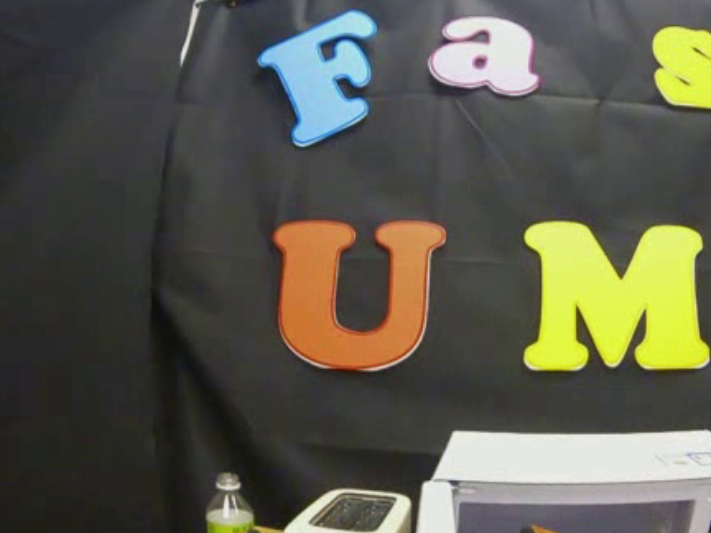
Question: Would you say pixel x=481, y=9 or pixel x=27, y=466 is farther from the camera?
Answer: Pixel x=481, y=9.

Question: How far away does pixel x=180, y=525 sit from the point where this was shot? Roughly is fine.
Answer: 93 cm.

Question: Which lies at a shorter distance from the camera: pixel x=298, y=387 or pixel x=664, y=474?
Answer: Pixel x=664, y=474.

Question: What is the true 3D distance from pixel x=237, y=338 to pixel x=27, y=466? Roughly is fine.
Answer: 48 cm.

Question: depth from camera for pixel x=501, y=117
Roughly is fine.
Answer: 93 cm.

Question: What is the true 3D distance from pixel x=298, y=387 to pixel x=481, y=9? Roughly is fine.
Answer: 95 cm.

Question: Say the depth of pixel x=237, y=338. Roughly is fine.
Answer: 95 cm.

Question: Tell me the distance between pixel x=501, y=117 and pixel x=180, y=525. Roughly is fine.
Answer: 113 cm.

